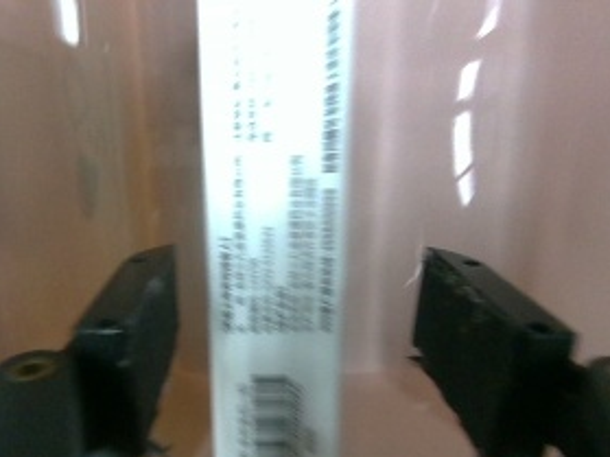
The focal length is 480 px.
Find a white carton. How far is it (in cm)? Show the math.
Location: (276, 272)
Edges: (208, 262), (344, 262)
Size in pixels = 344 − 208 = 136 px
Actual size ≈ 2.3 cm
Depth = focal length × actual size ÷ size in pixels = 480 × 2.3 ÷ 136 = 8.1 cm
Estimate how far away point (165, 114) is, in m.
0.179
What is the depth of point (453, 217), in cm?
19.1
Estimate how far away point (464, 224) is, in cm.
19.1
